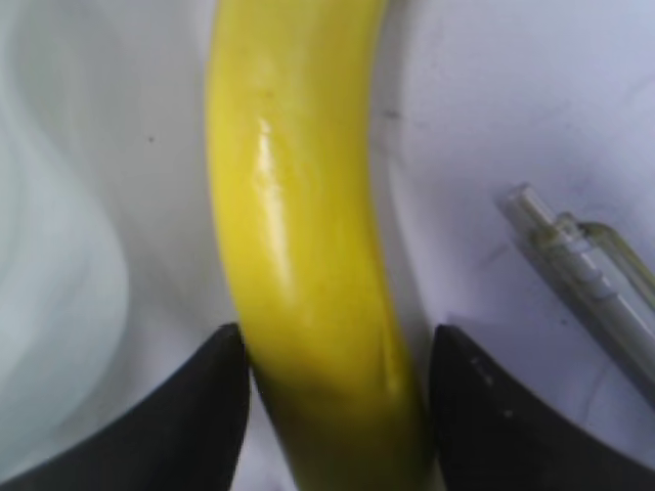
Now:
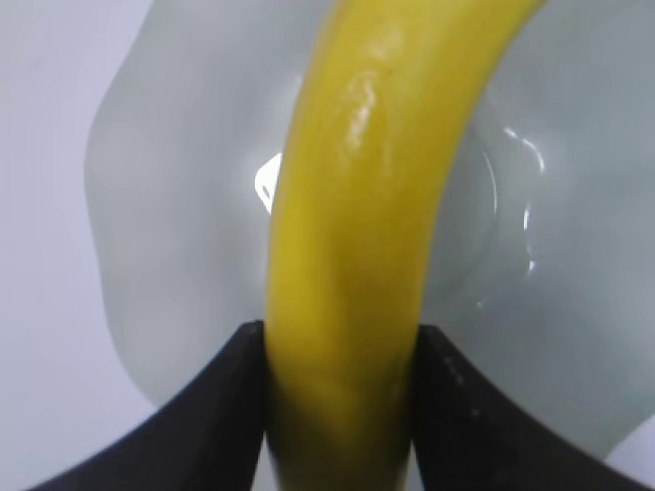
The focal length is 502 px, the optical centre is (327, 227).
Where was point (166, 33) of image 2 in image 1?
out of view
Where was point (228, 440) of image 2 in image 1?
on the gripper
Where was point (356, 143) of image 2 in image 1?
moved
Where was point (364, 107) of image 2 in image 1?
moved
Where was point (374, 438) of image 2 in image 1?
moved
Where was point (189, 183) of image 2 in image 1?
out of view
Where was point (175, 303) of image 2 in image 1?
out of view
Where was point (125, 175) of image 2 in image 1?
out of view
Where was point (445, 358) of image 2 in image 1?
on the gripper
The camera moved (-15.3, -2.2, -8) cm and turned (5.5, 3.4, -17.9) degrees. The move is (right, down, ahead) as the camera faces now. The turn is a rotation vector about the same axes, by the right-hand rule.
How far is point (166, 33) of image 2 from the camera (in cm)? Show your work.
Same point in image 1: out of view, so can't triangulate
Depth by eye ~ 19.2 cm
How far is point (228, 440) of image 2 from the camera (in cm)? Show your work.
Same point in image 1: it moves with the camera, so can't triangulate
Depth by eye ~ 8.2 cm
